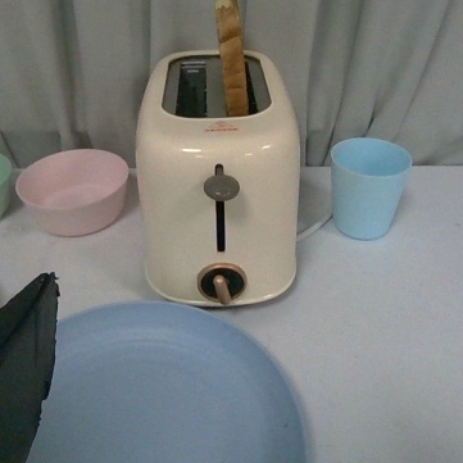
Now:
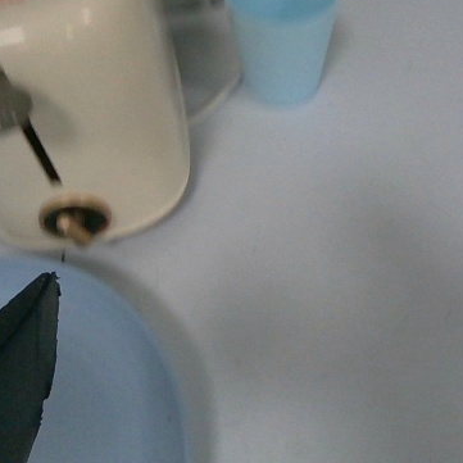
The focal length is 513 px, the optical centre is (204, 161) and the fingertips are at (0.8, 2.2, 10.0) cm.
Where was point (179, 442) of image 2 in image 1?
[295, 440]
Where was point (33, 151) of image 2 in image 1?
[217, 224]
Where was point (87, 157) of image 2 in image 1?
[246, 237]
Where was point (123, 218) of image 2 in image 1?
[252, 291]
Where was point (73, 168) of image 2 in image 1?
[235, 243]
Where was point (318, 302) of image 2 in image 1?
[393, 372]
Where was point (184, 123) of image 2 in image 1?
[295, 236]
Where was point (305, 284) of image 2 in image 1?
[382, 359]
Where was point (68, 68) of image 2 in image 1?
[256, 174]
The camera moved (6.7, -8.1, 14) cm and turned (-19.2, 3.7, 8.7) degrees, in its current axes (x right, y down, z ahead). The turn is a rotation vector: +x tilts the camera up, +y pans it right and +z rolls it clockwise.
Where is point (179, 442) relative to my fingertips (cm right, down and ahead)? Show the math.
Same point in image 1: (295, 440)
Lens distortion: small
Without the rotation = (295, 440) rotated by (19.2, -3.7, -8.7) degrees = (277, 232)
Parallax in y = 232 - 442 = -210 px
Pixels from centre = 232 - 161 = 71 px
Depth = (focal length * move down - pixels from centre * move ahead) / parallax = (513 * (-8.1) - 71 * 14) / (-210) = (-4155.3 - 994) / (-210) = -5149.3 / (-210) = 24.5 cm
Right of the camera: about -1.2 cm
Down from the camera: about 13.6 cm
Offset = (right, down, depth) - fingertips = (-1.2, 13.6, 24.5) - (0.8, 2.2, 10.0) = (-2.0, 11.4, 14.5) cm
Between the fingers? no
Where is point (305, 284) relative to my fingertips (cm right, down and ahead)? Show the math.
Same point in image 1: (382, 359)
Lens distortion: small
Without the rotation = (382, 359) rotated by (19.2, -3.7, -8.7) degrees = (349, 153)
Parallax in y = 153 - 284 = -131 px
Pixels from centre = 153 - 161 = -8 px
Depth = (focal length * move down - pixels from centre * move ahead) / parallax = (513 * (-8.1) - (-8) * 14) / (-131) = (-4155.3 - (-112)) / (-131) = -4043.3 / (-131) = 30.9 cm
Right of the camera = (x - centre x) * depth / focal length = (305 - 204) * 30.9 / 513 = 6.1 cm
Down from the camera = (y - centre y) * depth / focal length = (284 - 161) * 30.9 / 513 = 7.4 cm
Offset = (right, down, depth) - fingertips = (6.1, 7.4, 30.9) - (0.8, 2.2, 10.0) = (5.3, 5.2, 20.9) cm
Between the fingers? no
